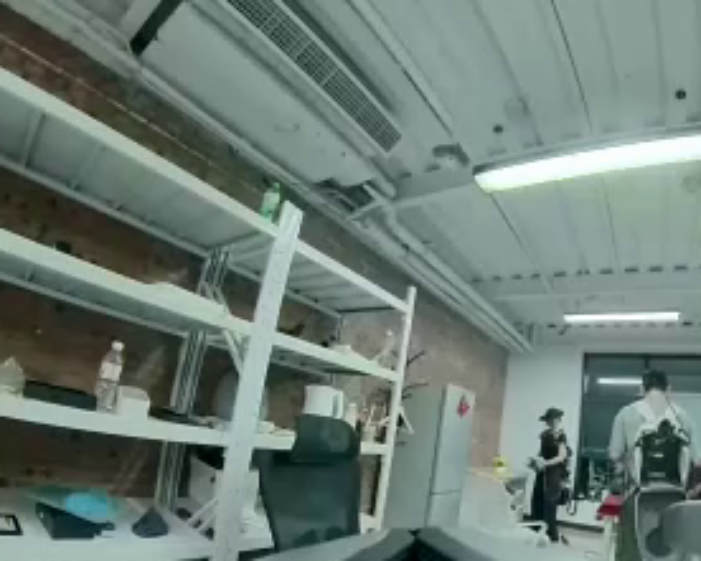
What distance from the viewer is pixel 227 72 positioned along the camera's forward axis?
1.664m

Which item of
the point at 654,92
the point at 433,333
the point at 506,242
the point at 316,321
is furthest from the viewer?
the point at 433,333

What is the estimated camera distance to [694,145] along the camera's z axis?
1222 mm

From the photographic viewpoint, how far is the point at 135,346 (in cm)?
165.2

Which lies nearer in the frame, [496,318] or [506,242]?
[506,242]

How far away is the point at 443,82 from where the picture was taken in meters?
1.832

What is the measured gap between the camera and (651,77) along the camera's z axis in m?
1.379

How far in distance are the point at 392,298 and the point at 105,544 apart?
5.530ft

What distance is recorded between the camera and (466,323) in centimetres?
405.5

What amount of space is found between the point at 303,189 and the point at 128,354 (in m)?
1.334

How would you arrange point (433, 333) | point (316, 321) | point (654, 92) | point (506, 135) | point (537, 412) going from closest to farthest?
point (654, 92) → point (506, 135) → point (316, 321) → point (433, 333) → point (537, 412)

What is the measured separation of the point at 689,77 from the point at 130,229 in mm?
2651

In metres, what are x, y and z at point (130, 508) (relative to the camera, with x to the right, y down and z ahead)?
(-0.903, 0.874, 1.275)

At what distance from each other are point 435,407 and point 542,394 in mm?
2734

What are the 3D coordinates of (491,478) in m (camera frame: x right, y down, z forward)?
(0.996, 1.415, 2.386)

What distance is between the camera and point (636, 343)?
13.191 ft

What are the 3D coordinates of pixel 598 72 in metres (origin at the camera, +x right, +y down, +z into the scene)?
(1.108, -1.010, 1.480)

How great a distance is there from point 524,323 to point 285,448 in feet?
13.589

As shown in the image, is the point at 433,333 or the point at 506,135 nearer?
the point at 506,135

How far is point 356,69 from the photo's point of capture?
1.892 meters

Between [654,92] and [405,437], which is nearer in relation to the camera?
[654,92]

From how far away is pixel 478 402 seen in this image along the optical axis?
4.122 meters

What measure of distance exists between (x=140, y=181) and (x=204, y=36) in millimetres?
684
